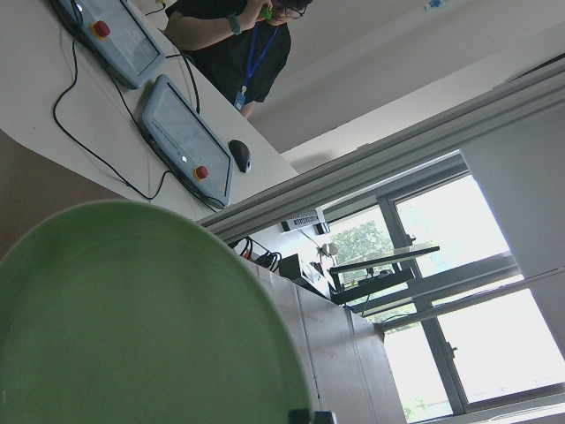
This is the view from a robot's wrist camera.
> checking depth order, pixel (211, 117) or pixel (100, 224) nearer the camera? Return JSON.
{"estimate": "pixel (100, 224)"}
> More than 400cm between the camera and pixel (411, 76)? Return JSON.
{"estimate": false}
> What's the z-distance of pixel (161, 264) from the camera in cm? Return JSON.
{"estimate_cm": 23.3}
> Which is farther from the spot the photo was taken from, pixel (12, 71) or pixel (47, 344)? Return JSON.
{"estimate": "pixel (12, 71)"}
